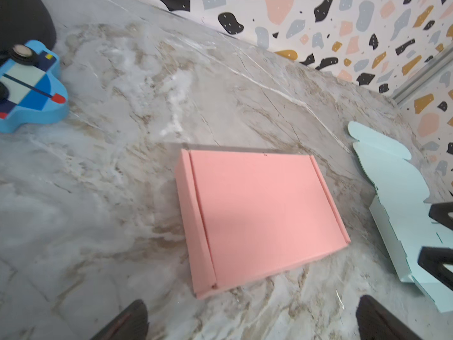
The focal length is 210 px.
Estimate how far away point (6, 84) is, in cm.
15.2
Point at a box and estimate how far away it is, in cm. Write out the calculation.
Position in the image: (260, 218)
Opposite edges: (233, 151), (274, 274)
Size in the image = sqrt((274 - 233)**2 + (274 - 151)**2) = 130 px
Actual size ~ 10.4 cm
Distance from the camera = focal length * actual size / size in the image = 210 * 10.4 / 130 = 16.8 cm
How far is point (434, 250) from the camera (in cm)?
16.4
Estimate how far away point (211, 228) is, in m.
0.156
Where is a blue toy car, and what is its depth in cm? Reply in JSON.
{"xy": [17, 89], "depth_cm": 15.5}
